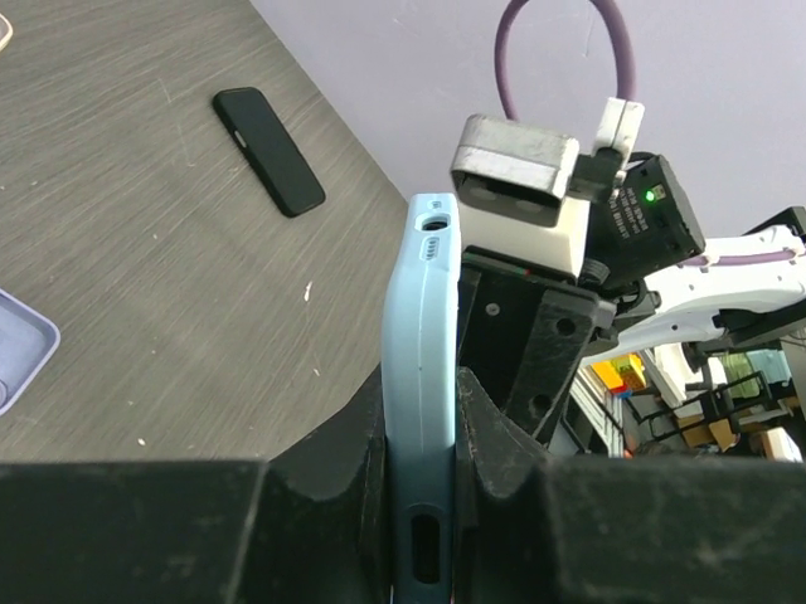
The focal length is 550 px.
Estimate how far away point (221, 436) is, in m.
0.44
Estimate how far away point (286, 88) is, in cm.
68.4
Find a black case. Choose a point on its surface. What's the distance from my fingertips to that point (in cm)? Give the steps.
Where the fingertips would meet: at (417, 370), depth ~ 14.9 cm
Black case: at (257, 131), depth ~ 59.3 cm
Ahead = object depth - fingertip depth = 59.3 - 14.9 = 44.4 cm
Right of the fingertips ~ -18.5 cm
Down from the fingertips ~ -20.6 cm
Total distance = sqrt(ahead**2 + right**2 + down**2) = sqrt(44.4**2 + (-18.5)**2 + (-20.6)**2) = 52.3 cm
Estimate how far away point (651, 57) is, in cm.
65.9
